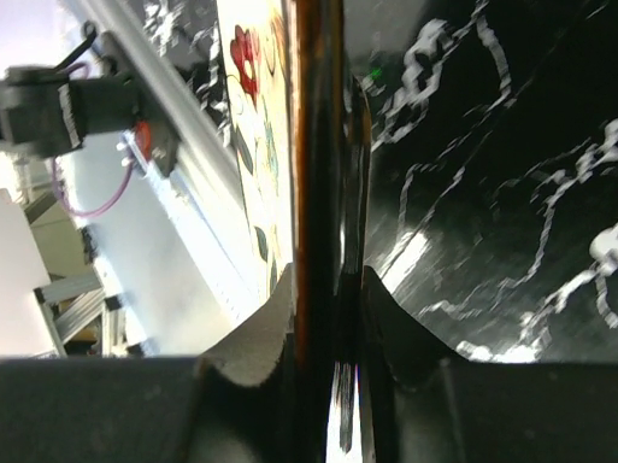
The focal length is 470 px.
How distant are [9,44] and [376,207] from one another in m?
0.717

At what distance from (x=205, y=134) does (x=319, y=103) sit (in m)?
0.401

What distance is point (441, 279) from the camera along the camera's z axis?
26.9 cm

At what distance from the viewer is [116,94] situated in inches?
20.59

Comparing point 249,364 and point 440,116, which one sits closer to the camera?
point 249,364

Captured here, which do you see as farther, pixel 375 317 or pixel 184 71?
pixel 184 71

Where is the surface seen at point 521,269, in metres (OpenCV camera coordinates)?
(0.104, 0.019, 0.227)

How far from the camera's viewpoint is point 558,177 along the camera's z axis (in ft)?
0.656

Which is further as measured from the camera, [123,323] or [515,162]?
[123,323]

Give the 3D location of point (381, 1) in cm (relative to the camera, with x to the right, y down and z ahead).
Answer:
(3.9, -12.5, 25.0)

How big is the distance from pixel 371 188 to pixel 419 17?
0.341 feet

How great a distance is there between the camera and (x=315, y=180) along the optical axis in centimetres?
7.7

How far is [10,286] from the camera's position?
229.6 cm

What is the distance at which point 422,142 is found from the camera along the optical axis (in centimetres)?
25.4

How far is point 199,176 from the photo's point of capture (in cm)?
48.7

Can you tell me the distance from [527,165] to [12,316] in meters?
2.571

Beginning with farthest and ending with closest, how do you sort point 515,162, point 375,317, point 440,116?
point 440,116, point 515,162, point 375,317

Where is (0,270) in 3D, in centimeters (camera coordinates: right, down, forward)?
(-144.3, 18.2, 229.1)

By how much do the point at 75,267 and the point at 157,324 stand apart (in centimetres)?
205.0

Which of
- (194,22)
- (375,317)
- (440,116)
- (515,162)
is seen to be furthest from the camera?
(194,22)

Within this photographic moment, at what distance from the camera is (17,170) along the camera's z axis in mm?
1387

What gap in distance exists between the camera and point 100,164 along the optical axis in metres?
0.757

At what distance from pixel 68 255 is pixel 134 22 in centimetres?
230.0
